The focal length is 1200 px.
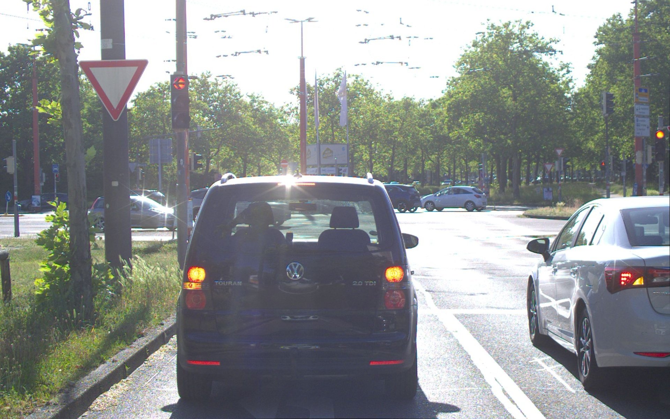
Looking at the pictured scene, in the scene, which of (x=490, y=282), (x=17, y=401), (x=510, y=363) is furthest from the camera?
(x=490, y=282)

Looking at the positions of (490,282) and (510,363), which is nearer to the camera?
(510,363)

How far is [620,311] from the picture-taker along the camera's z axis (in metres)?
8.38

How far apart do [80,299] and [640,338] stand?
19.5ft

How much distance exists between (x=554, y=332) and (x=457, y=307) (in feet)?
14.4

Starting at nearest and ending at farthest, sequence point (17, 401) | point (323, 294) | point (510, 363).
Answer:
point (17, 401)
point (323, 294)
point (510, 363)

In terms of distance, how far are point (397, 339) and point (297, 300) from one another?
0.73 meters

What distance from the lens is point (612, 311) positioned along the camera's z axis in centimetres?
855

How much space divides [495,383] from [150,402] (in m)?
2.62

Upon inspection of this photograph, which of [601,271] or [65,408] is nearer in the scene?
[65,408]

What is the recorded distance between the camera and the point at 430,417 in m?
8.05

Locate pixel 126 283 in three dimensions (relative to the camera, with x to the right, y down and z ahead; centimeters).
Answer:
(-225, 85, 1302)

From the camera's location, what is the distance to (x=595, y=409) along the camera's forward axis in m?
8.45

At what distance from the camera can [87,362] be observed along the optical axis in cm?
964

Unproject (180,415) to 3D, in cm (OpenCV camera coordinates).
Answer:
(-103, 142, 814)

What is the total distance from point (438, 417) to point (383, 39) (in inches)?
907

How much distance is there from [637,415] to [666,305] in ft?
2.57

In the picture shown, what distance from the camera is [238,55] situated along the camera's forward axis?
33308 millimetres

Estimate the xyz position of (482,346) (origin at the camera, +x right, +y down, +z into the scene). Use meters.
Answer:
(1.46, 1.37, 11.72)

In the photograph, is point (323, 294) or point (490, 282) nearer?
point (323, 294)

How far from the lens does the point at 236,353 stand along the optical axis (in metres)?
8.03

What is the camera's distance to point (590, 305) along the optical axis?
30.5ft

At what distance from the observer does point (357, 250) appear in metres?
9.58
